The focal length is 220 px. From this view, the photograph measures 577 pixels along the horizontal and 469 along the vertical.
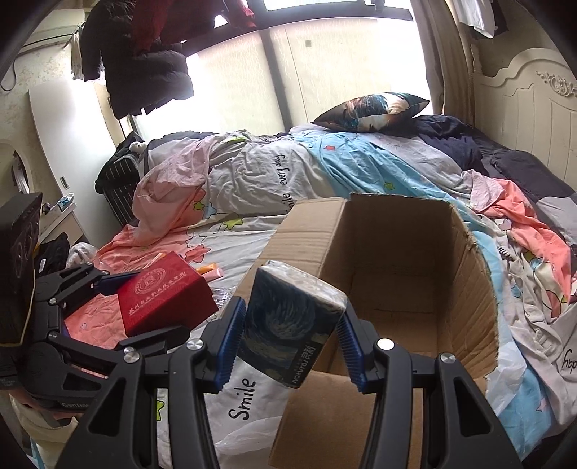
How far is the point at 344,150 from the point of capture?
60.8 cm

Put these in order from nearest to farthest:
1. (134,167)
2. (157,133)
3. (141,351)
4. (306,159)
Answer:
(141,351), (306,159), (134,167), (157,133)

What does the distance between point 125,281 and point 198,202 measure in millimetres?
559

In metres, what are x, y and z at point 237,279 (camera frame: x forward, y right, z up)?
(0.453, -0.108, -0.068)

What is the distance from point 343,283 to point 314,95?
4.207 ft

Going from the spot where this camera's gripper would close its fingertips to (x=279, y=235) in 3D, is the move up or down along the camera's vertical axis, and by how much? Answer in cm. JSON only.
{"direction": "up", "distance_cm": 5.0}

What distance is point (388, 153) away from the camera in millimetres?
561

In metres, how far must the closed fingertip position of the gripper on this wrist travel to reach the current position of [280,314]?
0.029

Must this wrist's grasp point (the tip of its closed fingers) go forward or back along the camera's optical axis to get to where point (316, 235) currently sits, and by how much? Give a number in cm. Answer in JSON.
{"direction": "forward", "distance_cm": 12.8}

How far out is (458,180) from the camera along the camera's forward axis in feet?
1.556

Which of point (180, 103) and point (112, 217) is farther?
point (180, 103)

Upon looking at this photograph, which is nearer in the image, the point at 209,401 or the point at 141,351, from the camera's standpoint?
the point at 141,351

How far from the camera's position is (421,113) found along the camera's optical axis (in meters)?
0.722

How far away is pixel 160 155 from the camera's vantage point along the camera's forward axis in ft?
2.178

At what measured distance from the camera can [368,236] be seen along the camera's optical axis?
342mm

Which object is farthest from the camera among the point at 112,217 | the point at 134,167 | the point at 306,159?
the point at 112,217

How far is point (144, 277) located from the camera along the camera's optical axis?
6.10 inches

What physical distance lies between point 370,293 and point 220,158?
615 mm

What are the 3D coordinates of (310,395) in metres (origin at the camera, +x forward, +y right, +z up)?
(0.126, 0.014, -0.101)

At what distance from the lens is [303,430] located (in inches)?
4.23

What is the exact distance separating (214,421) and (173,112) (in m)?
1.696

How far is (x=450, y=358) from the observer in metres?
0.061

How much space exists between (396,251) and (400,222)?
6.0 centimetres

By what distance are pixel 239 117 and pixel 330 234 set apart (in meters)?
1.343

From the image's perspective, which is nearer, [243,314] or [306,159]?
[243,314]

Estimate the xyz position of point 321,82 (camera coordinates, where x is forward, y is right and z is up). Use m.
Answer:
(1.066, 0.197, 1.001)

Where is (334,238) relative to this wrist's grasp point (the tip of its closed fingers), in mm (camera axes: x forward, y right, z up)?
(120, 50, 46)
